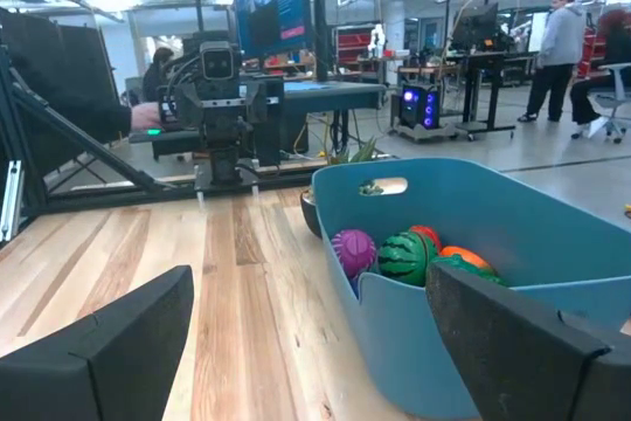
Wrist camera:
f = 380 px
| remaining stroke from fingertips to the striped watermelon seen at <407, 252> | 25.0 cm |
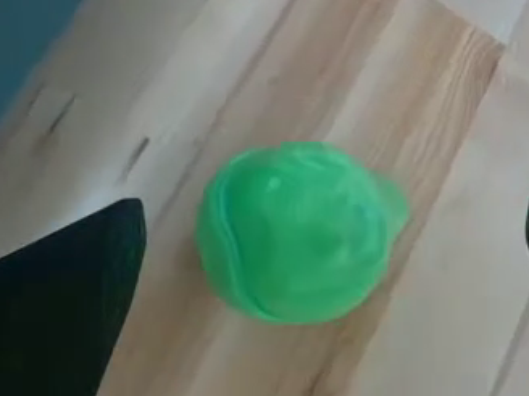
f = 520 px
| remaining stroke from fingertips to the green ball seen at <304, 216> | 2.3 cm |
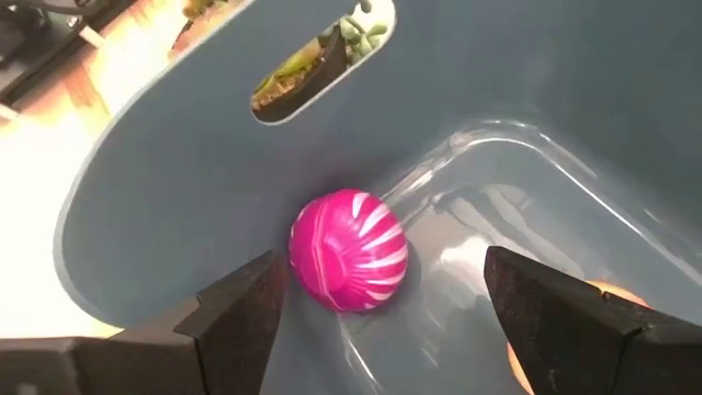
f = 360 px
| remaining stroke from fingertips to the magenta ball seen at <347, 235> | 3.2 cm |
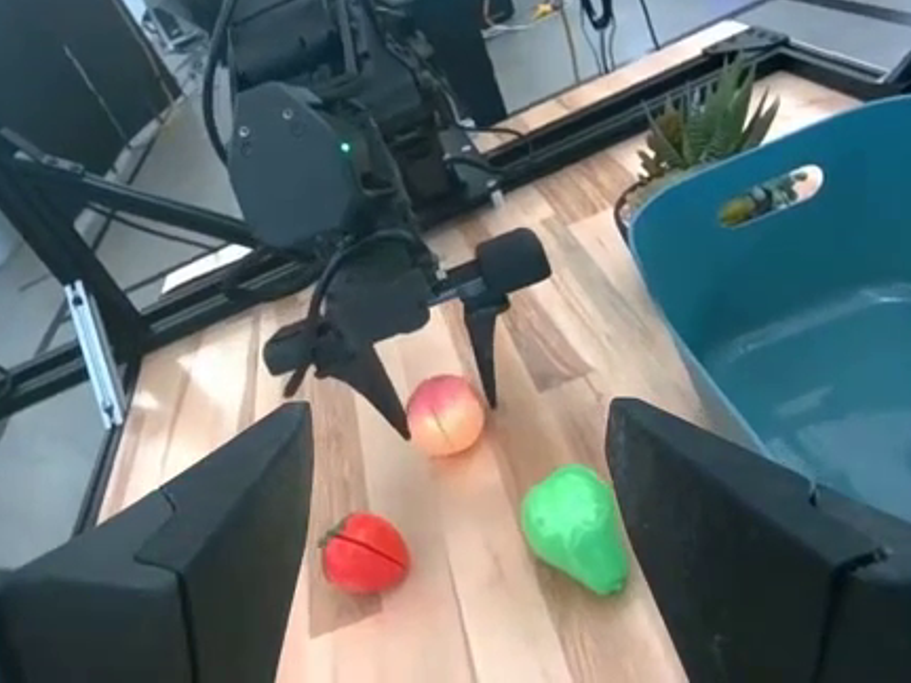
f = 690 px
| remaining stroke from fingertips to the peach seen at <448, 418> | 28.4 cm |
